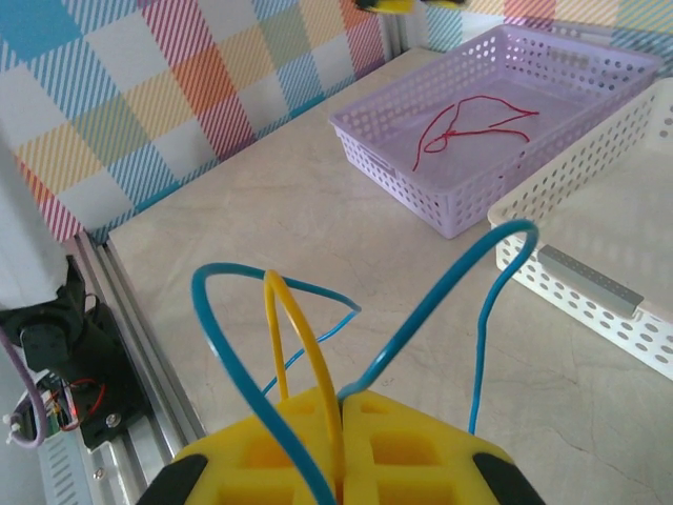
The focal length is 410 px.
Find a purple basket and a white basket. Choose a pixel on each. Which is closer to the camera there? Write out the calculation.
Purple basket: pixel (575, 81), depth ≈ 58.2 cm
White basket: pixel (599, 202), depth ≈ 46.2 cm
Depths: 46.2 < 58.2
Closer to the camera: white basket
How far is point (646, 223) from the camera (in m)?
0.428
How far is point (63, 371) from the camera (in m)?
0.425
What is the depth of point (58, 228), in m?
0.680
